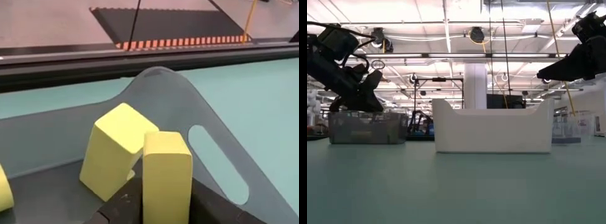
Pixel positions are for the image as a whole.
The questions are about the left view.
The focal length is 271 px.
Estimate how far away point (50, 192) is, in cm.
19.3
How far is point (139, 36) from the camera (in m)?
2.009
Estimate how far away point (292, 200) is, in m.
0.261
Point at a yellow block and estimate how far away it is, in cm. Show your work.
Position in the image: (165, 185)
Edge pixels: (142, 186), (192, 186)
Size in pixels = 192 - 142 = 50 px
True size ≈ 1.6 cm
Distance from the camera = focal length · true size / size in pixels = 271 · 1.6 / 50 = 8.7 cm
